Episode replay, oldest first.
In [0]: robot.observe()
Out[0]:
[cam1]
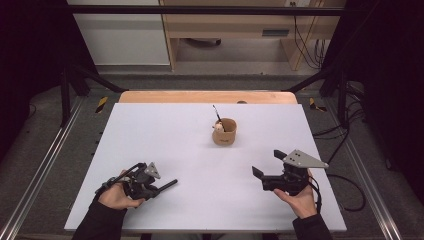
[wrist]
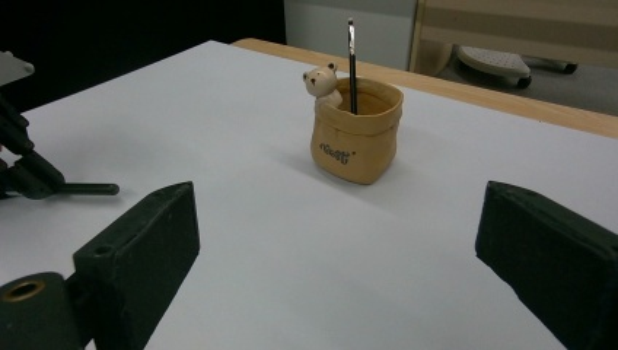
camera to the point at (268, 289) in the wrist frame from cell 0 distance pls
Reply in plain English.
Approximately 22.8 centimeters.
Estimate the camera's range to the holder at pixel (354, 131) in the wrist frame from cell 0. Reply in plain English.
Maybe 26.5 centimeters.
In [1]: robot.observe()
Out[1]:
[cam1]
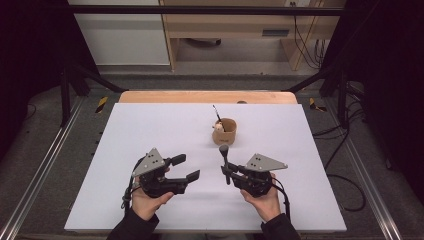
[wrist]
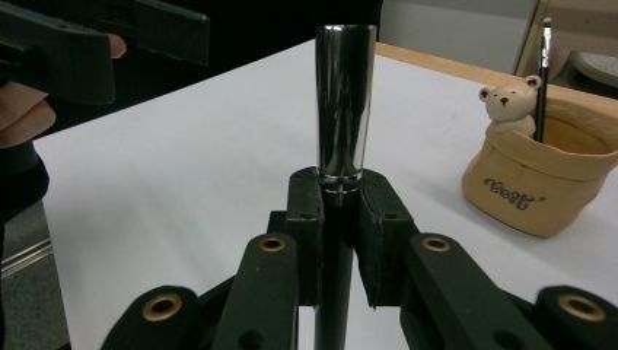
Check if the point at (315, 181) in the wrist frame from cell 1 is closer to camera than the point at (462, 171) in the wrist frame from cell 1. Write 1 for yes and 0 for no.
1
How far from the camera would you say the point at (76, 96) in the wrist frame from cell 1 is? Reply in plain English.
Its depth is about 10.9 centimeters.
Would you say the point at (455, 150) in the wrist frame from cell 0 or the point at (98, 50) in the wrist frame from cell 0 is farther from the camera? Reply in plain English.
The point at (98, 50) in the wrist frame from cell 0.
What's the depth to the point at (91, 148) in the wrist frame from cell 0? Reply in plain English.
It's 38.5 centimeters away.
